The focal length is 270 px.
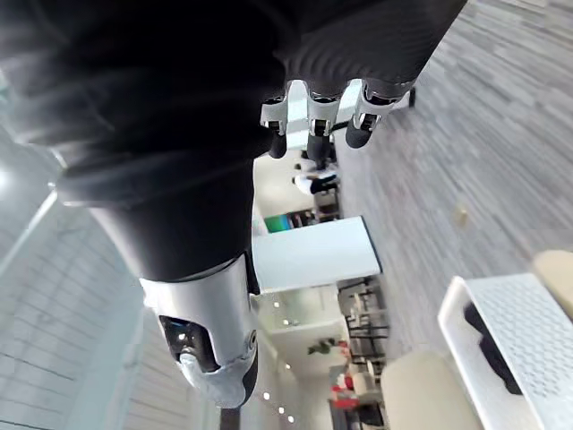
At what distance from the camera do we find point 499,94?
1024 millimetres

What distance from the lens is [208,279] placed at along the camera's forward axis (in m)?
0.07

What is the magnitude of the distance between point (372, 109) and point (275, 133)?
1.95 inches

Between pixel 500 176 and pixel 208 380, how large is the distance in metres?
1.41

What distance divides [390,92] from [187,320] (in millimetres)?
108

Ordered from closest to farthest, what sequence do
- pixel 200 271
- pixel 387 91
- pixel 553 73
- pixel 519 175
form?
pixel 200 271 → pixel 387 91 → pixel 553 73 → pixel 519 175

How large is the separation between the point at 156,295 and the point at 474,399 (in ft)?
2.60

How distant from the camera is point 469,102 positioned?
1215 millimetres

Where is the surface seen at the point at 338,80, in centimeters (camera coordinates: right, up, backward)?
(1.9, 4.7, -8.8)

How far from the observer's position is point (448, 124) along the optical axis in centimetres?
142.4

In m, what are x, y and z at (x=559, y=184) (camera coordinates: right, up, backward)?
(0.895, 0.129, -0.848)

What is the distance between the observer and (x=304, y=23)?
61 millimetres

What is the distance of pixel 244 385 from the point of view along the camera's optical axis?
10.1 centimetres

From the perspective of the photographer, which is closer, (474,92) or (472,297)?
(472,297)

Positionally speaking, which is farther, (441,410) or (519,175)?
(519,175)

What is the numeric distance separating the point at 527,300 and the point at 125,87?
66.4 cm

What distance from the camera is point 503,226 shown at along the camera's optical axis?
45.66 inches

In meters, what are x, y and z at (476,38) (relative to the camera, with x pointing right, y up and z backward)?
(0.796, 0.747, -1.073)

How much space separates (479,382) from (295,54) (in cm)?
80.2

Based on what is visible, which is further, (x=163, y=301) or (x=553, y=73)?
(x=553, y=73)

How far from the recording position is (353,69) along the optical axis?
0.266 ft

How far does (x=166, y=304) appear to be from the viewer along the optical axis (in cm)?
7.2

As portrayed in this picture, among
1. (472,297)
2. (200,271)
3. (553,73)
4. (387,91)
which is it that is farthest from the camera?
(553,73)
